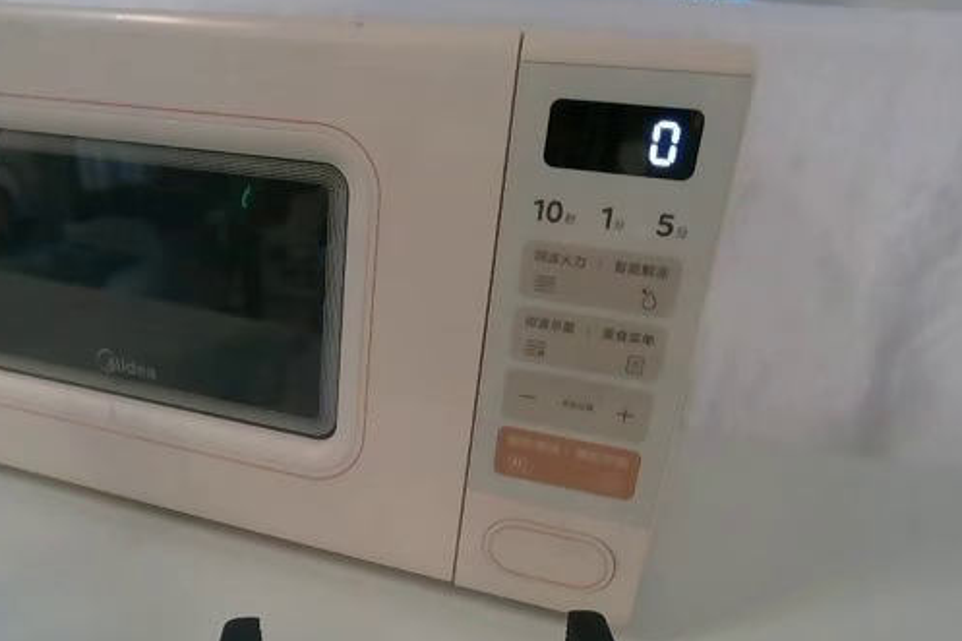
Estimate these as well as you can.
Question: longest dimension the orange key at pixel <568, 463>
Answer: approx. 0.058 meters

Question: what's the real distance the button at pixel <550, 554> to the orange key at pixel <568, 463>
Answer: approx. 0.045 meters

